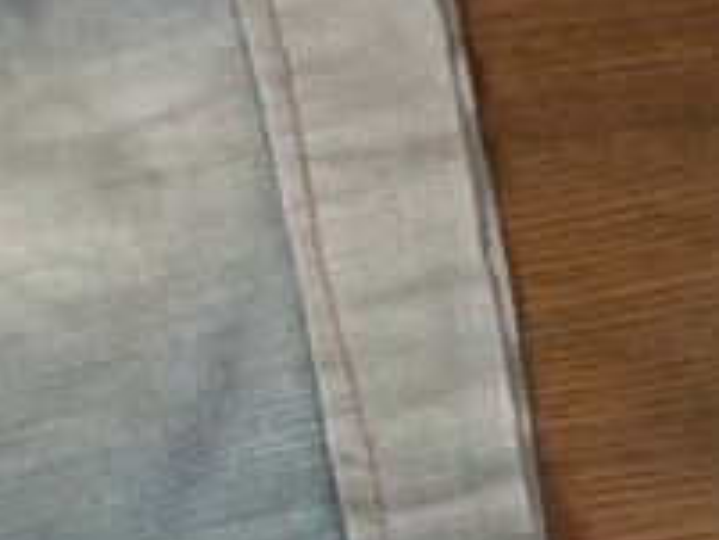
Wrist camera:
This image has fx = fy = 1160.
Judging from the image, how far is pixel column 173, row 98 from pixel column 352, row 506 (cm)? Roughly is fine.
Around 8 cm, point to point.
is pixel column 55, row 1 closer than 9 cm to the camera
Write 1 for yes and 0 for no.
0
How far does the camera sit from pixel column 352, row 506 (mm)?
Depth: 215 mm.
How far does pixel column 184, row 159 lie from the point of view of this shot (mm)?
Approximately 209 mm.
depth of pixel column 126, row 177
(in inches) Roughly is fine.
8 in, roughly.
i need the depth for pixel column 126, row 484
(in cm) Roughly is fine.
I'd estimate 22 cm.
